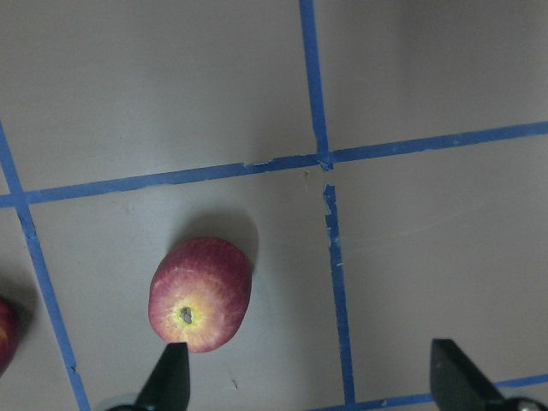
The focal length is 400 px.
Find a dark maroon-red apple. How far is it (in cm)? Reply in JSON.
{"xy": [200, 287], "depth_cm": 26.4}
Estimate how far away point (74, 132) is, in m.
0.294
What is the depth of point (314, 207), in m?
0.319
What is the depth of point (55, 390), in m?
0.355
